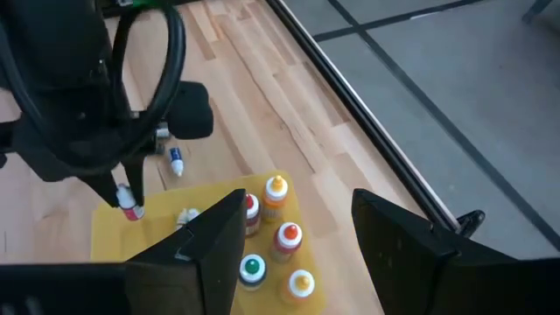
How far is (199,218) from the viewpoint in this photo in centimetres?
8.0

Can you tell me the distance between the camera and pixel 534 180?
1.560m

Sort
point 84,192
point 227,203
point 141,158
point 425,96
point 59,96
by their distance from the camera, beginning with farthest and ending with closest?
point 425,96
point 84,192
point 141,158
point 59,96
point 227,203

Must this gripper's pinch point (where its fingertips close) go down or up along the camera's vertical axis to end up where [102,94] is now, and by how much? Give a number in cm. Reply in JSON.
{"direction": "up", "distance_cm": 5.5}

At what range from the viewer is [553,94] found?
6.299 ft

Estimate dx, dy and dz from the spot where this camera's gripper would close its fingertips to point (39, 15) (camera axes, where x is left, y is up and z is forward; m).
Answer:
(0.116, 0.081, 0.016)

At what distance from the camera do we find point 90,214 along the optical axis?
41.0 centimetres

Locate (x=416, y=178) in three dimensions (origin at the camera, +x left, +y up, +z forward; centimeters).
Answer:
(-23.3, -3.9, 47.6)

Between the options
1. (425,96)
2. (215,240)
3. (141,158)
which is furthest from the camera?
(425,96)

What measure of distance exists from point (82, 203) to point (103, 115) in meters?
0.319

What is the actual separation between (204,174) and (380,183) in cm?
29.2

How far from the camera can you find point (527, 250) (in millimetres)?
1358

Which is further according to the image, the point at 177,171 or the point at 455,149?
the point at 455,149

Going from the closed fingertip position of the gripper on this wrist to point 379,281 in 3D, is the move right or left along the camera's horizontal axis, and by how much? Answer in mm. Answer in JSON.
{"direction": "right", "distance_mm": 22}

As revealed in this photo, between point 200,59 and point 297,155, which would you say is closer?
point 297,155

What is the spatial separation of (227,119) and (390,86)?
1.579 meters

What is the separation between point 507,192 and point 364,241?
1855mm

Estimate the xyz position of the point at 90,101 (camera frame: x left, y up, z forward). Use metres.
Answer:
(0.112, 0.032, 0.169)

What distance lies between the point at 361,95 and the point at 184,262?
5.972 ft

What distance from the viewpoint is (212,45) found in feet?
2.003

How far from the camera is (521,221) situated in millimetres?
1429

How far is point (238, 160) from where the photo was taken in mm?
477

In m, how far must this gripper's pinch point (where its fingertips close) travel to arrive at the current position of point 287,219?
0.333

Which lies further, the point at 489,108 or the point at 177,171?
the point at 489,108

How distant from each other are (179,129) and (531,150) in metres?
2.132

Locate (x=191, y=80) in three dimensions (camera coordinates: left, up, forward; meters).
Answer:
(0.170, 0.148, 0.556)

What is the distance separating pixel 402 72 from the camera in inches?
74.49
